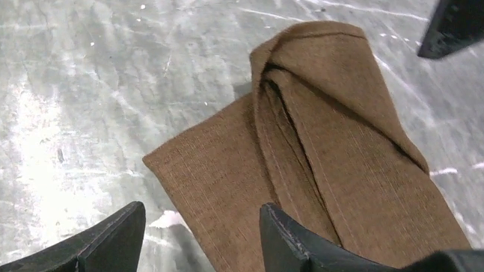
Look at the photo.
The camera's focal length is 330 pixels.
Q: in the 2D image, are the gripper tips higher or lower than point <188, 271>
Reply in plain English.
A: The gripper tips are higher in the 2D image.
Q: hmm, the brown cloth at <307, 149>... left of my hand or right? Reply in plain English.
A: It's right for the brown cloth at <307, 149>.
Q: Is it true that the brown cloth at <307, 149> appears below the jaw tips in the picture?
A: No.
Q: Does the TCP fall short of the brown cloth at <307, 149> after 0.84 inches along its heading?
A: yes
